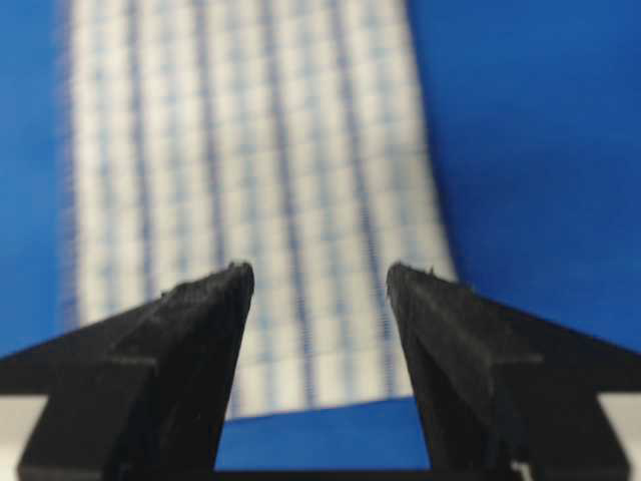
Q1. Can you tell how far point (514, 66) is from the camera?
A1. 24.0cm

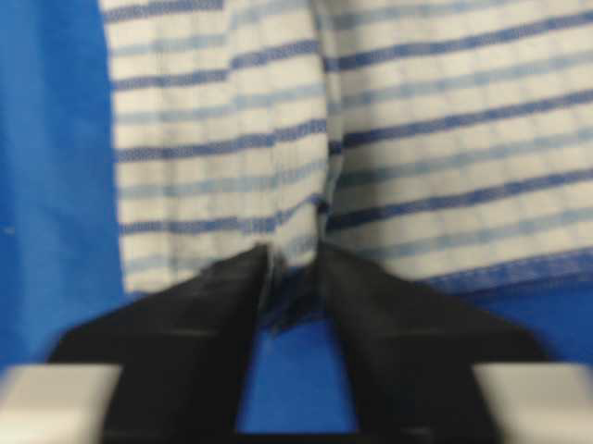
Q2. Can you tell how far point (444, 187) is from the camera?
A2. 20.6cm

